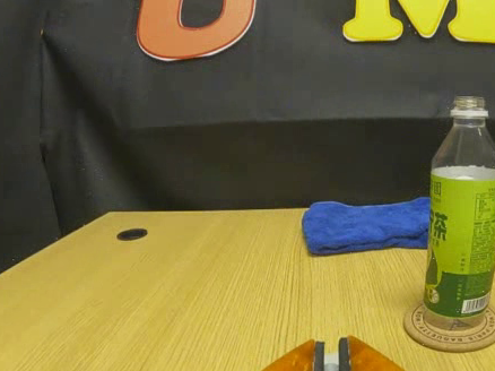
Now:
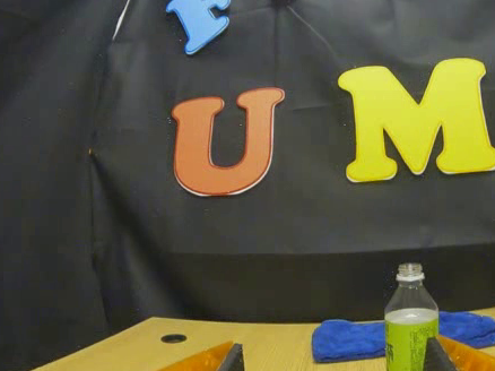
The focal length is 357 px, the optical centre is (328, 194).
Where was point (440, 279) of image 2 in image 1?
hidden
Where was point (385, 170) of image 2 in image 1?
[389, 30]
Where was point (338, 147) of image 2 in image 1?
[334, 5]
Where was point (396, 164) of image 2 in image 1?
[401, 25]
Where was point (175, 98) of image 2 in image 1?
out of view
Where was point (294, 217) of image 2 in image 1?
[278, 83]
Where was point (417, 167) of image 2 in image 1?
[426, 30]
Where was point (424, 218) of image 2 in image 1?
[431, 86]
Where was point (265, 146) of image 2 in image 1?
[246, 4]
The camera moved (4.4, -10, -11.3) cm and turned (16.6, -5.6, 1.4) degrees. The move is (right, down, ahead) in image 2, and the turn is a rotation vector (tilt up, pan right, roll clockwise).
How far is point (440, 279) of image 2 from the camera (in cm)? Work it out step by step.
In image 1: hidden, so can't triangulate
Depth ≈ 72.5 cm
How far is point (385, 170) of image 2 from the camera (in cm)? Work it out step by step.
In image 1: (389, 30)
Lens distortion: too large to triangulate
Depth ≈ 77.7 cm
